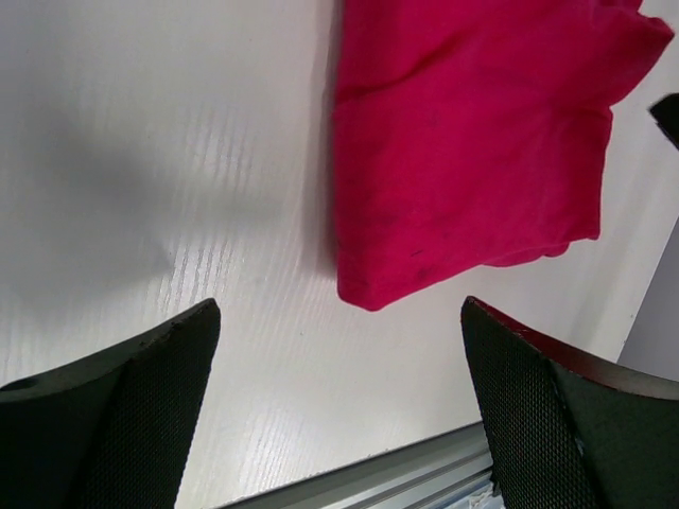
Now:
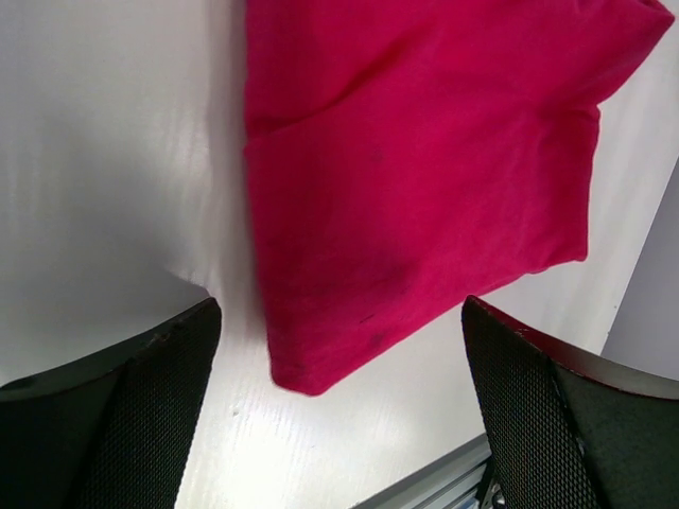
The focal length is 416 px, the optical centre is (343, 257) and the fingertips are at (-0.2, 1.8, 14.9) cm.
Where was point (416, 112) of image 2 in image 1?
[459, 97]
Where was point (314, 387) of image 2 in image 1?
[373, 303]
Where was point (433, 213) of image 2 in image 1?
[468, 179]
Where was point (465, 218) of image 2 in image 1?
[494, 187]
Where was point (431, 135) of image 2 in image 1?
[470, 116]
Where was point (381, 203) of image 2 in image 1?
[430, 164]
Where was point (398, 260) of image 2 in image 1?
[442, 209]
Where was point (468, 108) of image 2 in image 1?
[500, 98]
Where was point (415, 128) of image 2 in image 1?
[458, 109]
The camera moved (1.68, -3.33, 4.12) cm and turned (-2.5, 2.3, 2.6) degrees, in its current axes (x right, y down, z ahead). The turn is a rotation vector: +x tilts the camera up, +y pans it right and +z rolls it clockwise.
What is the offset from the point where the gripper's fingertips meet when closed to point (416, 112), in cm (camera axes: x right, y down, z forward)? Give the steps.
Same point in image 1: (459, 97)
Lens distortion: small
Corrected for the turn = (459, 97) rotated by (2.5, -2.3, -2.6) degrees = (435, 73)
Shift in y = 73 - 112 = -39 px
Pixels from centre = 73 - 257 = -184 px
Depth = (focal length × move down - pixels from centre × move ahead) / shift = (416 × (-3.33) - (-184) × 4.12) / (-39) = (-1385.28 - (-758.08)) / (-39) = -627.2 / (-39) = 16.1 cm
Right of the camera = (x - centre x) × depth / focal length = (416 - 343) × 16.1 / 416 = 2.8 cm
Down from the camera = (y - centre y) × depth / focal length = (112 - 257) × 16.1 / 416 = -5.6 cm
Offset = (right, down, depth) - fingertips = (2.8, -5.6, 16.1) - (-0.2, 1.8, 14.9) = (3.0, -7.4, 1.2) cm
Would closing now pinch that exact spot? no
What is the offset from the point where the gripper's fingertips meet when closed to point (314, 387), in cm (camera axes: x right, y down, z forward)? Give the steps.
Same point in image 1: (373, 303)
Lens distortion: small
Corrected for the turn = (373, 303) rotated by (2.5, -2.3, -2.6) degrees = (358, 284)
Shift in y = 284 - 387 = -103 px
Pixels from centre = 284 - 257 = 27 px
Depth = (focal length × move down - pixels from centre × move ahead) / shift = (416 × (-3.33) - 27 × 4.12) / (-103) = (-1385.28 - 111.24) / (-103) = -1496.52 / (-103) = 14.5 cm
Right of the camera = (x - centre x) × depth / focal length = (314 - 343) × 14.5 / 416 = -1.0 cm
Down from the camera = (y - centre y) × depth / focal length = (387 - 257) × 14.5 / 416 = 4.5 cm
Offset = (right, down, depth) - fingertips = (-1.0, 4.5, 14.5) - (-0.2, 1.8, 14.9) = (-0.8, 2.7, -0.4) cm
Would closing now pinch that exact spot? maybe
